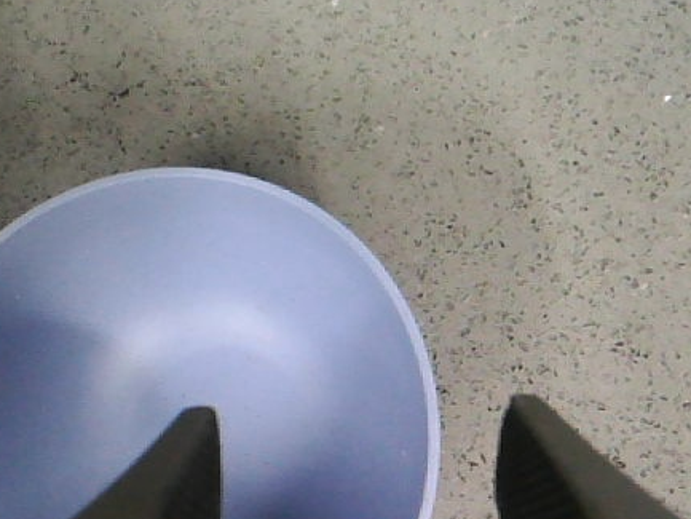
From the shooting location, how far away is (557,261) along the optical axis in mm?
288

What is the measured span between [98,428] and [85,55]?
0.155 m

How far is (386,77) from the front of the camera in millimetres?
314

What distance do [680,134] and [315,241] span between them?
0.155 meters

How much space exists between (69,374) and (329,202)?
111mm

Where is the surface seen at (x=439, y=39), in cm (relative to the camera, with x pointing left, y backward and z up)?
(-3.8, -31.7, 9.0)

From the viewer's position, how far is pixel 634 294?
0.282m

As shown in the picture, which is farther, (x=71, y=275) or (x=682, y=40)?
(x=682, y=40)

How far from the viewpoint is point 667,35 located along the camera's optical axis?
12.16 inches

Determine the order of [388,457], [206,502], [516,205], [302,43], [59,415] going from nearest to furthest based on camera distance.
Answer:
1. [206,502]
2. [388,457]
3. [59,415]
4. [516,205]
5. [302,43]

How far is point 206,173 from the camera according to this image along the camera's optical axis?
0.754 feet

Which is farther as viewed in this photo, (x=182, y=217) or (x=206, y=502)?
(x=182, y=217)

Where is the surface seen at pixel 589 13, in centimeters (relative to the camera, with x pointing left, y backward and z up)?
(-9.9, -31.5, 10.0)

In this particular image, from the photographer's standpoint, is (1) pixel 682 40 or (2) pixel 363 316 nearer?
(2) pixel 363 316

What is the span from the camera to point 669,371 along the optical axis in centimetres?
27.4

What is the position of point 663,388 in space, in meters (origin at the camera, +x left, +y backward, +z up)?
(-0.111, -0.273, -0.045)

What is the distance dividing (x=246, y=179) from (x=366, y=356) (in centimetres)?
7.2

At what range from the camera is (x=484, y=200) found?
297 millimetres

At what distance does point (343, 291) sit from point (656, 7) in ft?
0.591

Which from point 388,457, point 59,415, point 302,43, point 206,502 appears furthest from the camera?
point 302,43

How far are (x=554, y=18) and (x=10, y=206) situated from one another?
0.231m

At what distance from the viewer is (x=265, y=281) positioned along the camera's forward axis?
10.95 inches

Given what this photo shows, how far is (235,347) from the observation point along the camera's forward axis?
283 millimetres
